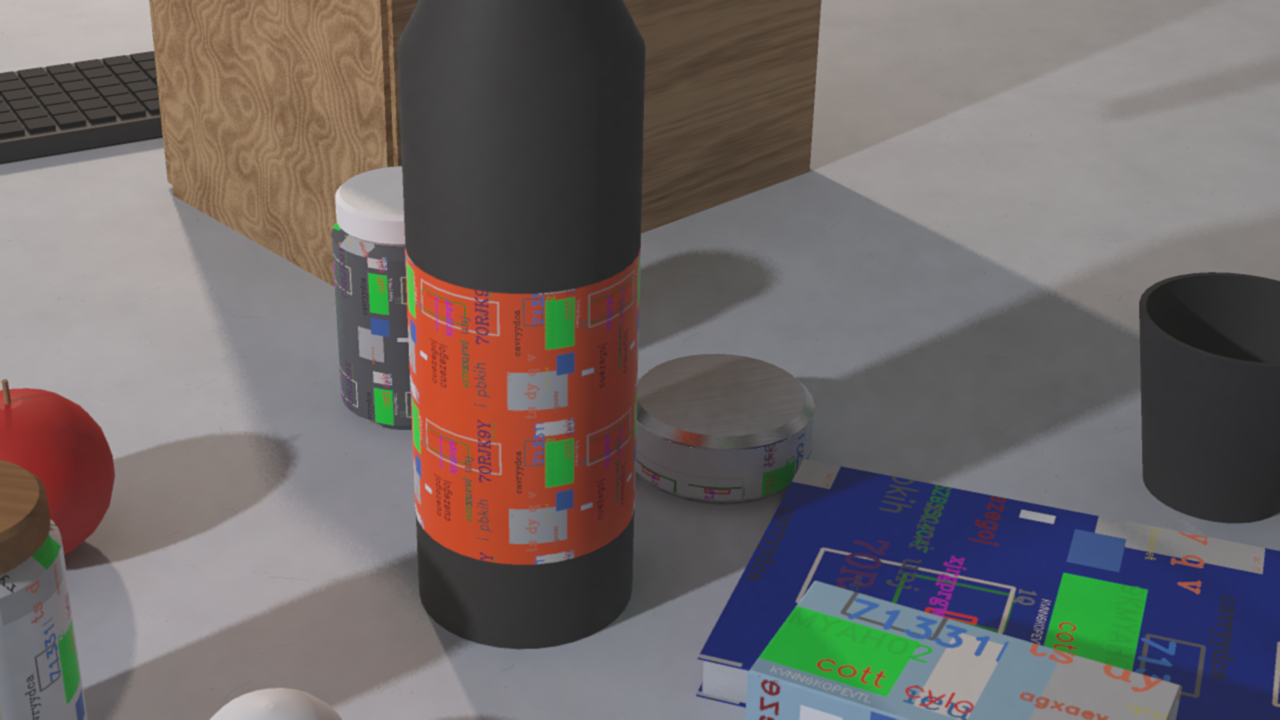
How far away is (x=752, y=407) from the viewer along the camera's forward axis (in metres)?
0.852

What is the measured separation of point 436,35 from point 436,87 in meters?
0.018

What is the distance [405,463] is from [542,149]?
0.854 feet

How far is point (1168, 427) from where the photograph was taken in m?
0.830

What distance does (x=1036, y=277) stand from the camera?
1061 millimetres

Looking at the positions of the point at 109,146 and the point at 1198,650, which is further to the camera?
the point at 109,146

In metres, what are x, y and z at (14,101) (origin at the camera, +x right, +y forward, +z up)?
(-0.401, 1.222, 0.166)

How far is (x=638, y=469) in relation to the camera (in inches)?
33.72

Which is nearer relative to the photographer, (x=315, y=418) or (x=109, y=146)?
(x=315, y=418)

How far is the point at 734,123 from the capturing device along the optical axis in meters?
1.124

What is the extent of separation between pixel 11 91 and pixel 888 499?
2.312 feet

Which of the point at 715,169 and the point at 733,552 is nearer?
the point at 733,552

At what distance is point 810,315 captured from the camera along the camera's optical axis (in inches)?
39.88

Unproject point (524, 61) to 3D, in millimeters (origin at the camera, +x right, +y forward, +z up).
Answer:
(-39, 639, 100)

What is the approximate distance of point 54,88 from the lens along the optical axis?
124.4 centimetres

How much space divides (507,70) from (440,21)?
0.103 feet

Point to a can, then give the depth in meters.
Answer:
(721, 428), 0.834 meters

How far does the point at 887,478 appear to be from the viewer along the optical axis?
2.731 ft
